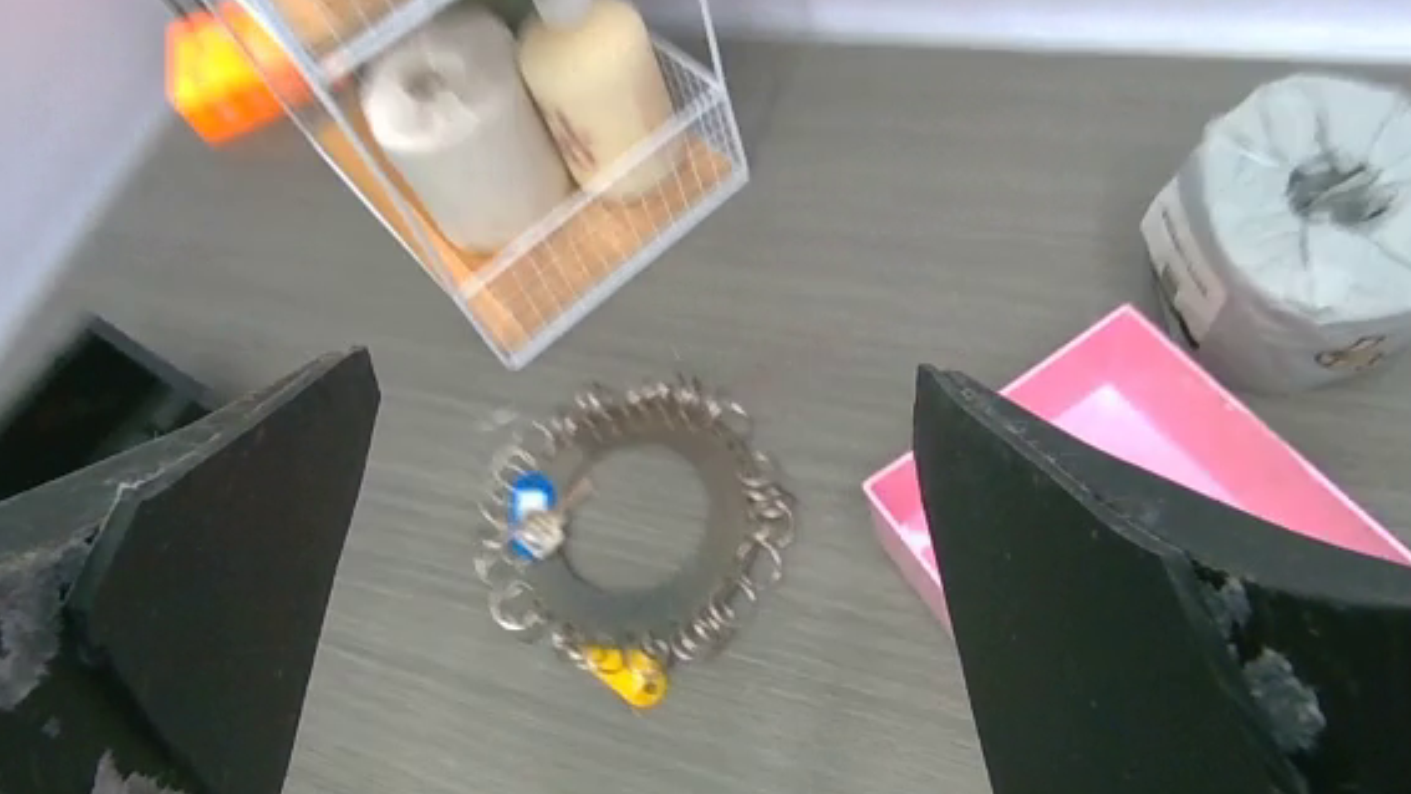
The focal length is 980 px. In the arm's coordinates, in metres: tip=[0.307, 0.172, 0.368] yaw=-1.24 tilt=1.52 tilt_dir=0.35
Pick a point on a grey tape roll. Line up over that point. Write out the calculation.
Grey tape roll: at (1300, 235)
Where the gripper would land: (871, 778)
Offset right in the picture: about 0.207 m
Offset up in the picture: about 0.174 m
Picture right, in the arm's axes = (cos(yaw), sin(yaw)) = (cos(-1.24), sin(-1.24)) = (0.325, -0.946)
Picture up, in the arm's axes = (-sin(yaw), cos(yaw)) = (0.946, 0.325)
Move = offset right * picture right + offset up * picture up = 0.207 * (0.325, -0.946) + 0.174 * (0.946, 0.325) = (0.232, -0.139) m
Goal = tip + move = (0.307, 0.172) + (0.232, -0.139) = (0.539, 0.033) m
Distance to move = sqrt(0.232^2 + (-0.139)^2) = 0.270 m
Lined up before the move (within 0.02 m)? 0.270 >= 0.02, so no
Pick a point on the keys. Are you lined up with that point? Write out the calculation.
Keys: at (528, 499)
Where the gripper would land: (871, 778)
Offset right in the picture: about -0.168 m
Offset up in the picture: about 0.145 m
Picture right, in the arm's axes = (cos(yaw), sin(yaw)) = (cos(-1.24), sin(-1.24)) = (0.325, -0.946)
Picture up, in the arm's axes = (-sin(yaw), cos(yaw)) = (0.946, 0.325)
Move = offset right * picture right + offset up * picture up = -0.168 * (0.325, -0.946) + 0.145 * (0.946, 0.325) = (0.083, 0.206) m
Goal = tip + move = (0.307, 0.172) + (0.083, 0.206) = (0.390, 0.378) m
Distance to move = sqrt(0.083^2 + 0.206^2) = 0.222 m
Lined up (within 0.02 m)? 0.222 >= 0.02, so no
